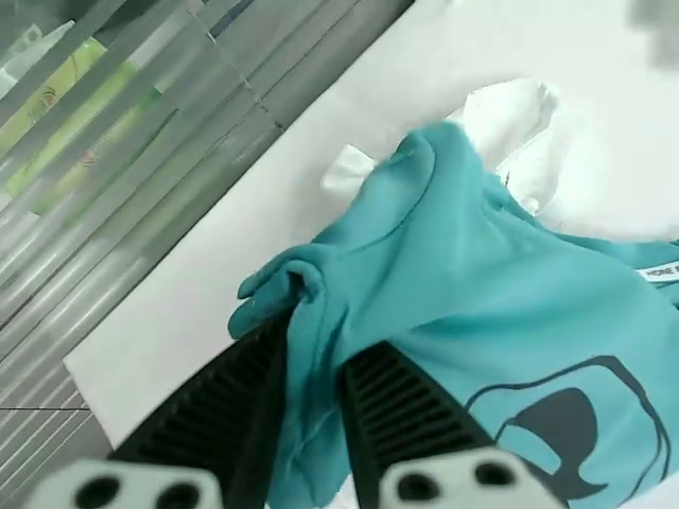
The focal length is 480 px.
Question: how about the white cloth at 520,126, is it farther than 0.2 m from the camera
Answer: Yes

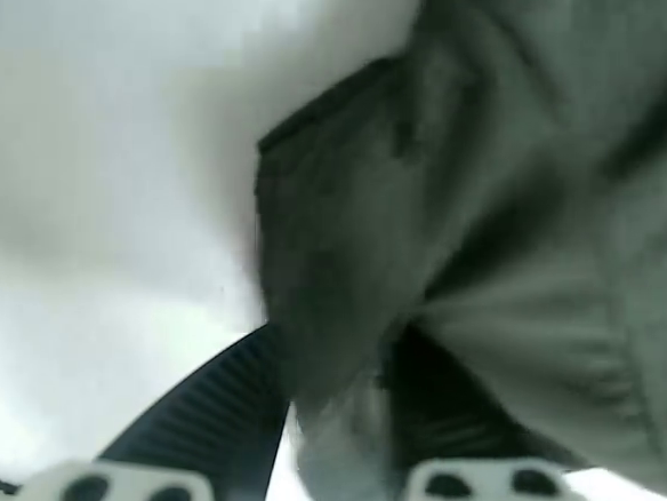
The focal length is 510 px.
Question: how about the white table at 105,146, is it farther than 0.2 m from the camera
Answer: No

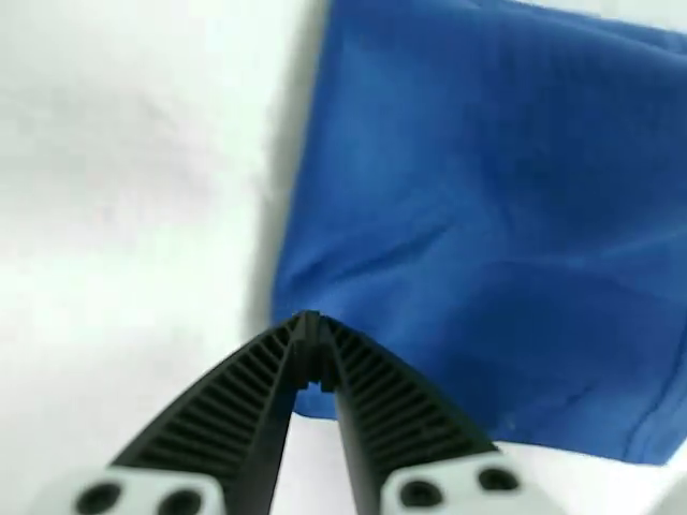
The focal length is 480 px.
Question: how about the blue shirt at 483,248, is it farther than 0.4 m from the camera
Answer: No

